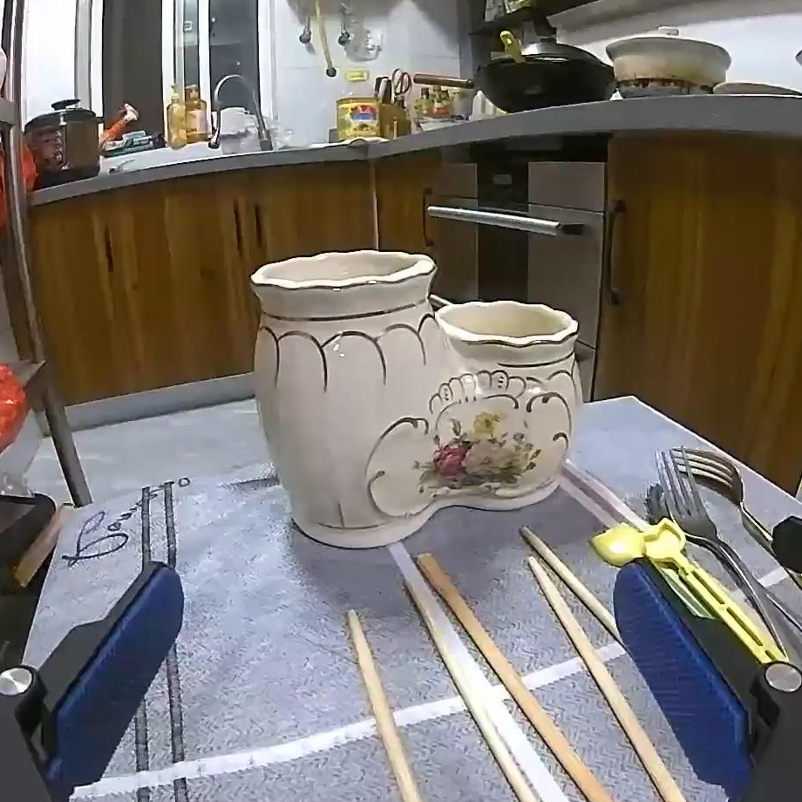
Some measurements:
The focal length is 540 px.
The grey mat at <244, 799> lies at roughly 13.9 centimeters from the camera.
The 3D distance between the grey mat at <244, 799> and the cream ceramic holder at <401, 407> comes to 16.7 centimeters.
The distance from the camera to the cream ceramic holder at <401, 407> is 23.0 centimeters.
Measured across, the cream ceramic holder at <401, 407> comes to 16.1 centimeters.
